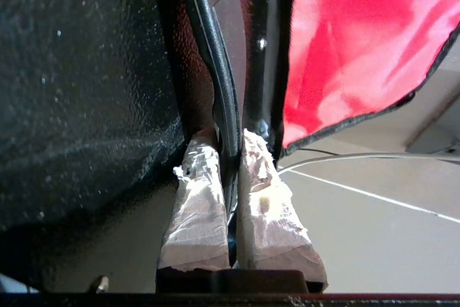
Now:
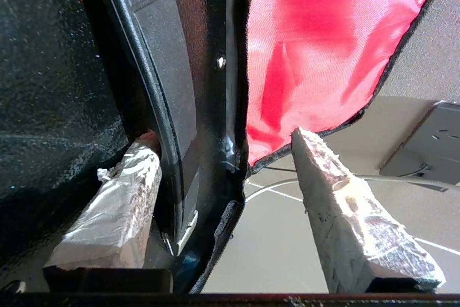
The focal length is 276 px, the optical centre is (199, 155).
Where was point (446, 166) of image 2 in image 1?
out of view
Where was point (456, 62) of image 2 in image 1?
out of view
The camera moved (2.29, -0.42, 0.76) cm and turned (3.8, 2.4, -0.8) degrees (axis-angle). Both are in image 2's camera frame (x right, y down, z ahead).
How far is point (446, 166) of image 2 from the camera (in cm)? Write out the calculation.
Same point in image 1: out of view, so can't triangulate
Depth by eye ≈ 38.4 cm
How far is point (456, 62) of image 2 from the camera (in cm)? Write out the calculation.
Same point in image 1: out of view, so can't triangulate
Depth by eye ≈ 28.4 cm
